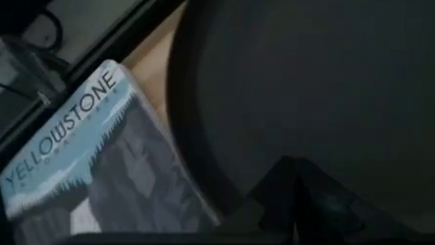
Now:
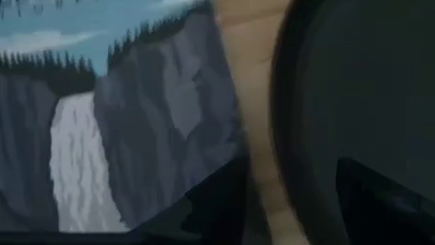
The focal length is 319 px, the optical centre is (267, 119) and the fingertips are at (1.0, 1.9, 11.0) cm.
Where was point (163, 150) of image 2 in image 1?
[138, 213]
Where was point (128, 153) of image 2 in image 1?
[116, 227]
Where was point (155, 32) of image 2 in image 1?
[111, 137]
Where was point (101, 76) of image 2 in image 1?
[89, 183]
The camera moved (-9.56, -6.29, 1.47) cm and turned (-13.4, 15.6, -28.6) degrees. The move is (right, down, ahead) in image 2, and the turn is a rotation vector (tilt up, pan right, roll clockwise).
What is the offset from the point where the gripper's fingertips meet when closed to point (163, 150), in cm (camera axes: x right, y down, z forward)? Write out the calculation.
In image 1: (138, 213)
Lens distortion: small
Corrected for the turn = (138, 213) rotated by (13.4, -15.6, 28.6) degrees = (11, 40)
Parallax in x = 11 - 163 = -152 px
Pixels from centre = 11 - 267 = -256 px
Depth = (focal length × move right - pixels from centre × move ahead) / parallax = (319 × (-9.56) - (-256) × 1.47) / (-152) = (-3049.64 - (-376.32)) / (-152) = -2673.32 / (-152) = 17.6 cm
Right of the camera = (x - centre x) × depth / focal length = (163 - 267) × 17.6 / 319 = -5.7 cm
Down from the camera = (y - centre y) × depth / focal length = (150 - 119) × 17.6 / 319 = 1.7 cm
Offset = (right, down, depth) - fingertips = (-5.7, 1.7, 17.6) - (1.0, 1.9, 11.0) = (-6.7, -0.2, 6.6) cm
Between the fingers? no
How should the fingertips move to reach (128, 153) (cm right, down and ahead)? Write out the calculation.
In image 1: (116, 227)
Lens distortion: small
Corrected for the turn = (116, 227) rotated by (13.4, -15.6, 28.6) degrees = (-24, 42)
Parallax in x = -24 - 128 = -152 px
Pixels from centre = -24 - 267 = -291 px
Depth = (focal length × move right - pixels from centre × move ahead) / parallax = (319 × (-9.56) - (-291) × 1.47) / (-152) = (-3049.64 - (-427.77)) / (-152) = -2621.87 / (-152) = 17.2 cm
Right of the camera = (x - centre x) × depth / focal length = (128 - 267) × 17.2 / 319 = -7.5 cm
Down from the camera = (y - centre y) × depth / focal length = (153 - 119) × 17.2 / 319 = 1.8 cm
Offset = (right, down, depth) - fingertips = (-7.5, 1.8, 17.2) - (1.0, 1.9, 11.0) = (-8.5, -0.1, 6.2) cm
Between the fingers? no
